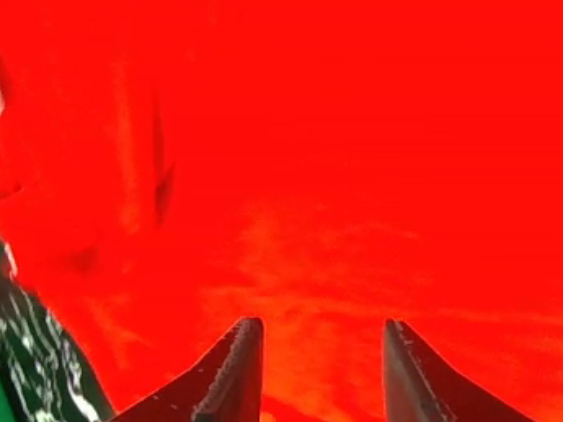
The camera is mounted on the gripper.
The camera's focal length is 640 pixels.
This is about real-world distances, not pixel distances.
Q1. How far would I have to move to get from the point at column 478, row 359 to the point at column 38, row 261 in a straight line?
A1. approx. 10.9 inches

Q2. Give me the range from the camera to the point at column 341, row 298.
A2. approx. 9.8 inches

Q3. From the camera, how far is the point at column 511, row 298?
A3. approx. 7.9 inches

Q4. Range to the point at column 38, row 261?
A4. approx. 15.4 inches

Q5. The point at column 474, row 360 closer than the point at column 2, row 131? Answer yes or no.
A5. yes

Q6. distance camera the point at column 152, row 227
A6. approx. 12.1 inches

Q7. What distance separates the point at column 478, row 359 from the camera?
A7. approx. 8.4 inches

